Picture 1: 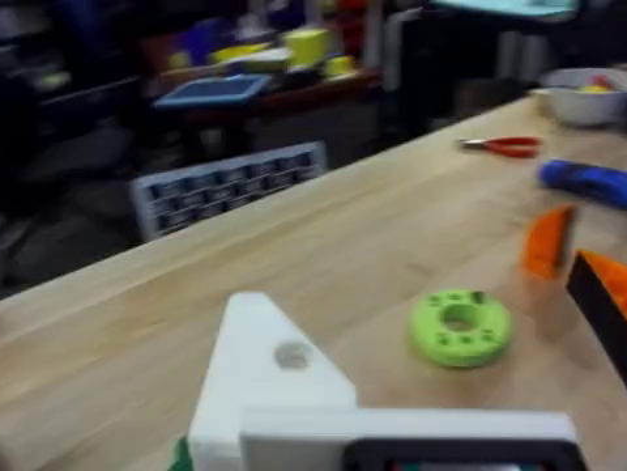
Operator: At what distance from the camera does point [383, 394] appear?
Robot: 39.4 cm
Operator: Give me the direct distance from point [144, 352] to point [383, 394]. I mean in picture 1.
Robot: 24.0 cm
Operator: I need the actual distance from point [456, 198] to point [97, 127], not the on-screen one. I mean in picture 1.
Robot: 301.6 cm
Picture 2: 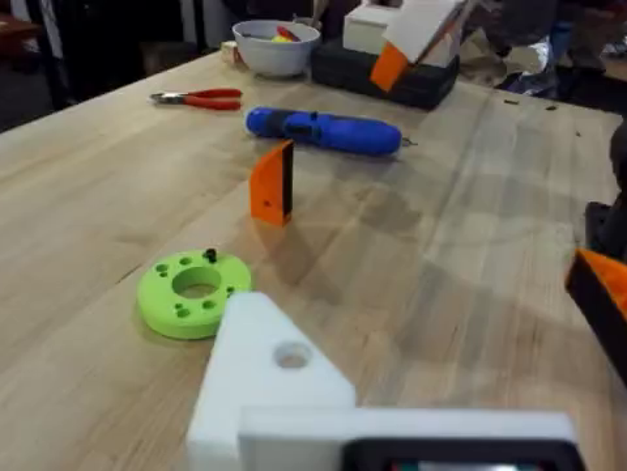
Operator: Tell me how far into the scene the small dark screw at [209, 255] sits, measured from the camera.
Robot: 40.6 cm
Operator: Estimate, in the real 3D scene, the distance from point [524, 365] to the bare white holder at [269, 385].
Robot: 29.4 cm
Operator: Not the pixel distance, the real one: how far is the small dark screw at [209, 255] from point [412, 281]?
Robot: 18.0 cm
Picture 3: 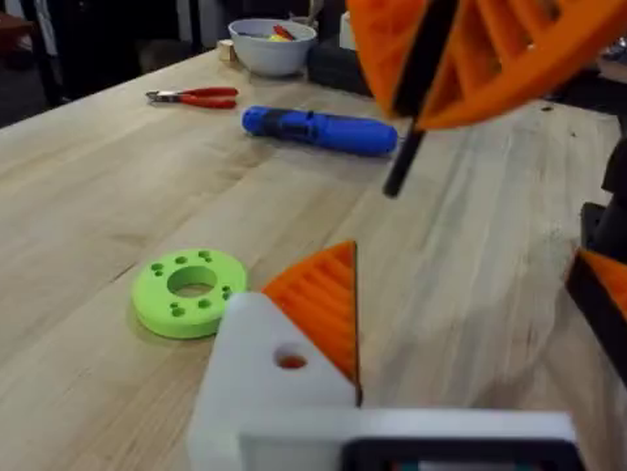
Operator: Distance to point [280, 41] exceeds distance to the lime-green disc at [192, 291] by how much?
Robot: 45.6 cm
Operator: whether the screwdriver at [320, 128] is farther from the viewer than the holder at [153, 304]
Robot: yes
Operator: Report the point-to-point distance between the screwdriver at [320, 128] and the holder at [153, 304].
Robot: 33.8 cm
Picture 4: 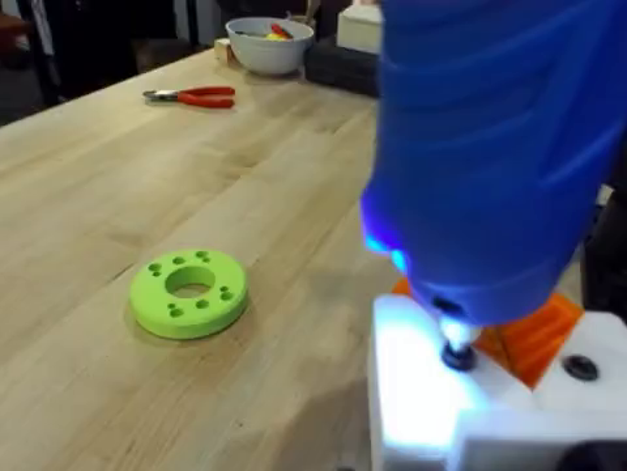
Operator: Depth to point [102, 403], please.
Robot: 31.6 cm
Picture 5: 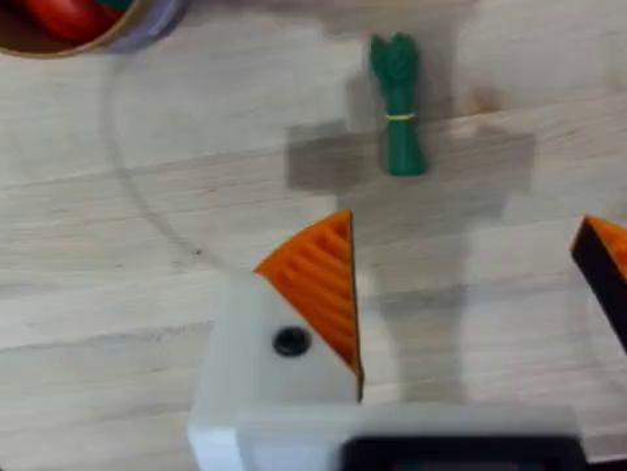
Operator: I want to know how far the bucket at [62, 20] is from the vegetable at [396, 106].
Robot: 22.2 cm
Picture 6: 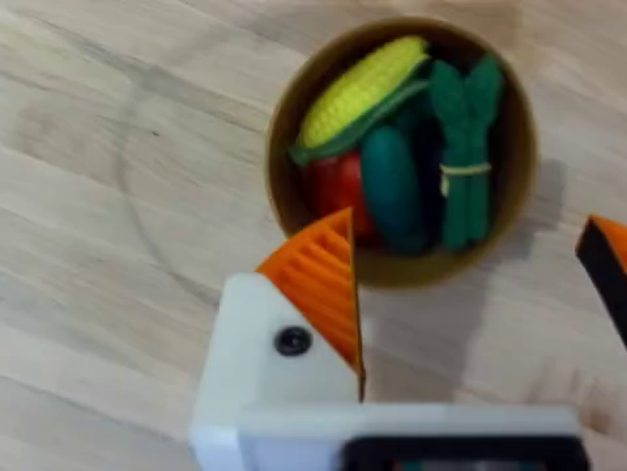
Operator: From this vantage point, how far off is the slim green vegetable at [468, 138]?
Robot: 27.1 cm
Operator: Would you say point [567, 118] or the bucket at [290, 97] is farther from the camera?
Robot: point [567, 118]
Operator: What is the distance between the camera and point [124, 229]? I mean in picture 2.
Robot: 47.4 cm
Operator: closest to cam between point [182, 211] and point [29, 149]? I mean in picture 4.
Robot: point [182, 211]
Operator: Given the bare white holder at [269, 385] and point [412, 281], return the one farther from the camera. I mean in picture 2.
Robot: point [412, 281]
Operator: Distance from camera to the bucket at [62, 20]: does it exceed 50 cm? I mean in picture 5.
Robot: no
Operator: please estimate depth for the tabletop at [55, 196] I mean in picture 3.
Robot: 50.7 cm
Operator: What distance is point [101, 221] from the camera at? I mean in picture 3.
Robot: 47.8 cm
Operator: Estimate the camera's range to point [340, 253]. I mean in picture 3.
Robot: 17.8 cm
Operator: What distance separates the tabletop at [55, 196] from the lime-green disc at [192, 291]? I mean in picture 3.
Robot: 21.2 cm
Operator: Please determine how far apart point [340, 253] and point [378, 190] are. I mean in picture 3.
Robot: 39.1 cm
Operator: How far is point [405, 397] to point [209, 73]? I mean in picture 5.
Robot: 30.7 cm
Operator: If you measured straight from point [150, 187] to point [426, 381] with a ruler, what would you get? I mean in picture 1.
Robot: 139.4 cm
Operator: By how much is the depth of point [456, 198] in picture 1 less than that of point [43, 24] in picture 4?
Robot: 184.3 cm
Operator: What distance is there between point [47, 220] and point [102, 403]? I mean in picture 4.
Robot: 23.1 cm
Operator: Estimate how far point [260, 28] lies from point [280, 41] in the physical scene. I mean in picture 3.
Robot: 6.1 cm
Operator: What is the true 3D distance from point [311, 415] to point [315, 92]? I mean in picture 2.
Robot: 77.0 cm
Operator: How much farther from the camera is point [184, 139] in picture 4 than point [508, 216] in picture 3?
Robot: 10.4 cm
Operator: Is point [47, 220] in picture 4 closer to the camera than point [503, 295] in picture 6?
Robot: no
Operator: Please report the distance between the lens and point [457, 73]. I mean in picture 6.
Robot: 26.8 cm
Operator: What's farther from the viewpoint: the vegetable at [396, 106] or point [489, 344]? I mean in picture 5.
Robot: point [489, 344]
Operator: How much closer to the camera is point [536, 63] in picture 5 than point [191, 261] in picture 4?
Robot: 6.7 cm
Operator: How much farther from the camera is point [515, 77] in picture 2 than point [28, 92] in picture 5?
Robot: 73.8 cm
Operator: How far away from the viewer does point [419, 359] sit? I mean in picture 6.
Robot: 36.5 cm
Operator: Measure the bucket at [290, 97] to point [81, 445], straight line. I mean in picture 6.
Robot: 32.7 cm
